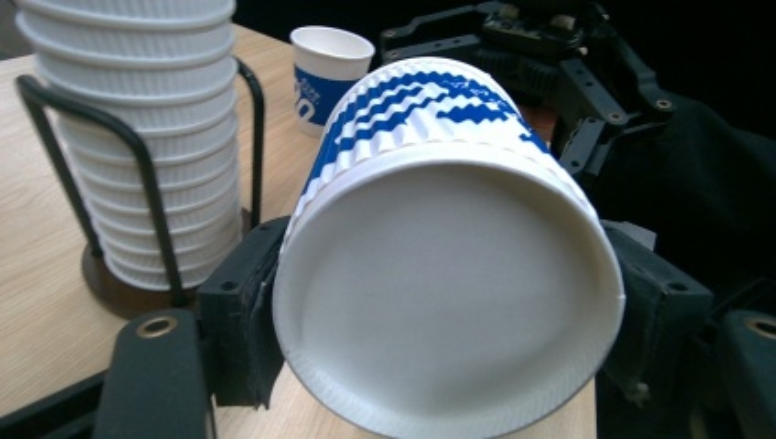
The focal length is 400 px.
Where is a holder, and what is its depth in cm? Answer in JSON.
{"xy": [127, 300], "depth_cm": 22.2}
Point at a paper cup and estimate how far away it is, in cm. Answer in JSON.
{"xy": [449, 299], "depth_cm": 7.1}
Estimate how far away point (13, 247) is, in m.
0.24
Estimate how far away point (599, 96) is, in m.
0.17
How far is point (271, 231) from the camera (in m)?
0.09
